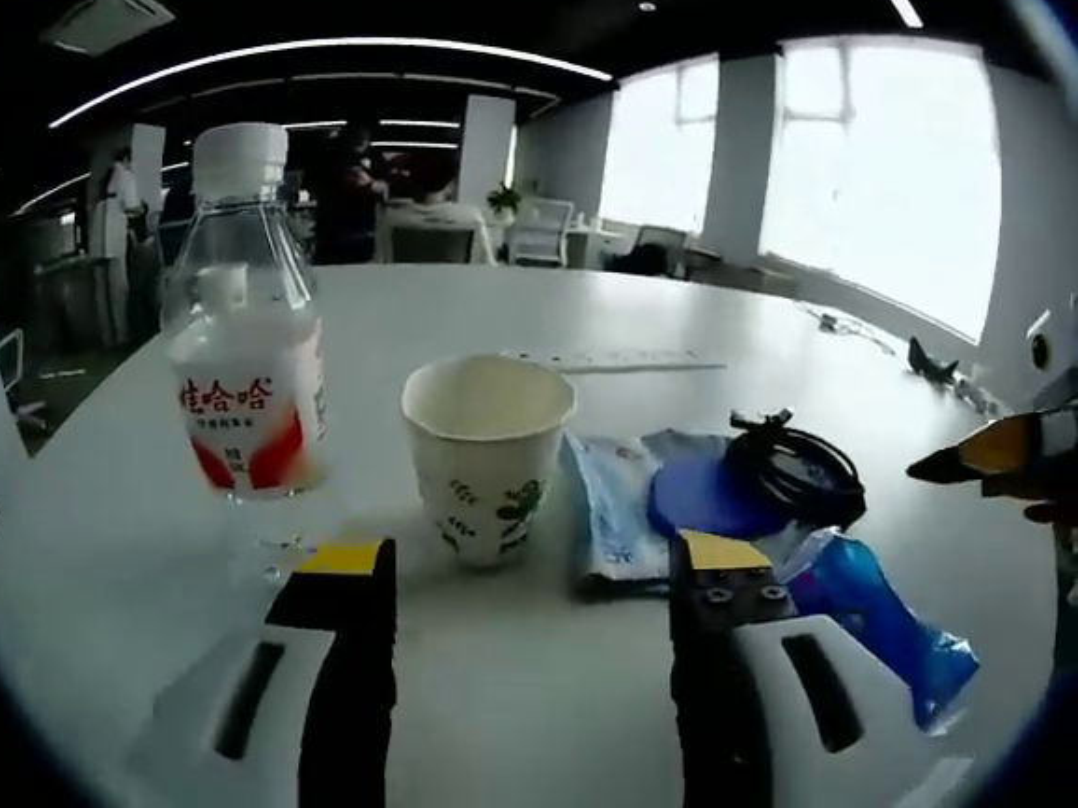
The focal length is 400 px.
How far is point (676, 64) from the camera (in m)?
2.703
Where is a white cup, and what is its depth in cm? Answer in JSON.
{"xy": [485, 458], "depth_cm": 12.7}
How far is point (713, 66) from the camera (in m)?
2.380
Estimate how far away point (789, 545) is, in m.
0.174
